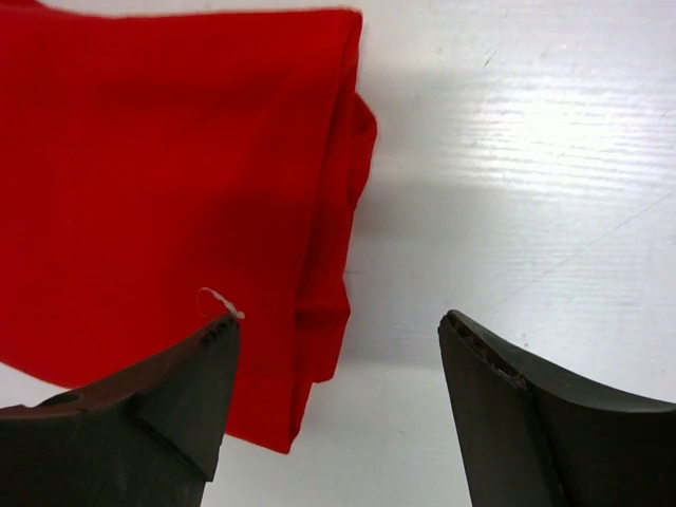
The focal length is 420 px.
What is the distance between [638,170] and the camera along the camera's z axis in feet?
0.579

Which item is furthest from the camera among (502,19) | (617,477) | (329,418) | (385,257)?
(329,418)

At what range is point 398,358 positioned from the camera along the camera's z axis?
0.732 feet

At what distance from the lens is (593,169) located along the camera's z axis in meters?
0.180

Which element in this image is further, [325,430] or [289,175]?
[325,430]

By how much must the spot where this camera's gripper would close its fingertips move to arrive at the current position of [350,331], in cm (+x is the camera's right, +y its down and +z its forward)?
(0.6, 1.7, 7.6)

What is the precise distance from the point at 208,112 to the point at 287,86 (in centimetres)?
4.2

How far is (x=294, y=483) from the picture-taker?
0.855ft

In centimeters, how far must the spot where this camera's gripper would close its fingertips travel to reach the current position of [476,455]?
6.2

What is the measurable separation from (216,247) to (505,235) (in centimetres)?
14.1

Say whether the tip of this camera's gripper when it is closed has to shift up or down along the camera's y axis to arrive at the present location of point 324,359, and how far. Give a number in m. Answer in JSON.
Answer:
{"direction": "down", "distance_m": 0.032}

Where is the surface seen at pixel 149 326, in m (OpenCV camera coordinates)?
(-0.109, 0.040, 0.232)

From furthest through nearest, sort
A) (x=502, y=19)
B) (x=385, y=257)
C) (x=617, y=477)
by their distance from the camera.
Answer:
1. (x=385, y=257)
2. (x=502, y=19)
3. (x=617, y=477)

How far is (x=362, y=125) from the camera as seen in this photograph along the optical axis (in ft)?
0.618

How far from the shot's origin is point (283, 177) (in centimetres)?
19.3

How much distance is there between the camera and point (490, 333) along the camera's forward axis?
0.393 ft

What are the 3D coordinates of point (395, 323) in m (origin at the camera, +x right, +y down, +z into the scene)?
(0.027, 0.035, 0.218)

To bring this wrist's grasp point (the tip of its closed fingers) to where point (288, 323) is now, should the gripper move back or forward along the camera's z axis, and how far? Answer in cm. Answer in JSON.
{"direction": "forward", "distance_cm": 6.3}

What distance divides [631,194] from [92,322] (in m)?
0.286

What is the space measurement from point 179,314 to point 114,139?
9.6 centimetres

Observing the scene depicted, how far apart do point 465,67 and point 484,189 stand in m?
0.054

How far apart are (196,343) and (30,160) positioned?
18.4 centimetres

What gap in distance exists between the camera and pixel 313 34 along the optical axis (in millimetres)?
177

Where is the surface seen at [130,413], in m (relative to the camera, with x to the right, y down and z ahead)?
(-0.037, 0.027, 0.071)

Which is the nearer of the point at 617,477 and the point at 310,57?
the point at 617,477

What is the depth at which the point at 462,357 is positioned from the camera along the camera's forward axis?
120 millimetres
